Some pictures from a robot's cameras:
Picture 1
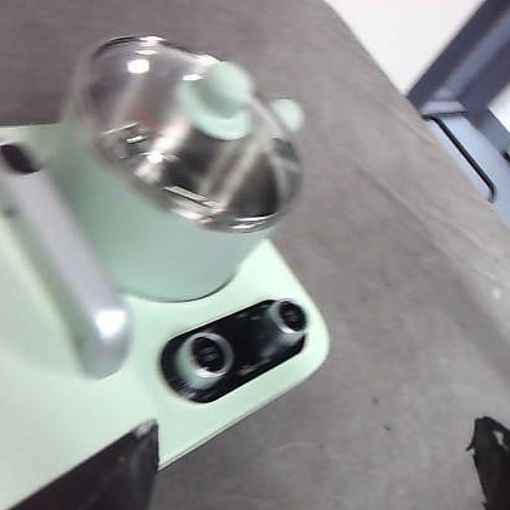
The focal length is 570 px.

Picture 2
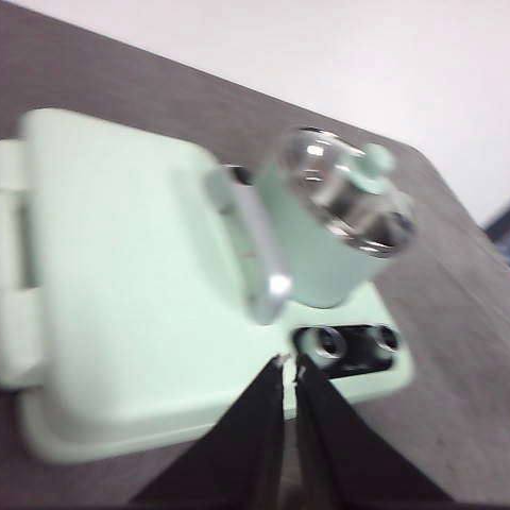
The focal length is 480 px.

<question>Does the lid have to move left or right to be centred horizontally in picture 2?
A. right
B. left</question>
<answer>B</answer>
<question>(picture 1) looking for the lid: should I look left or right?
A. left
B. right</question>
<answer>A</answer>
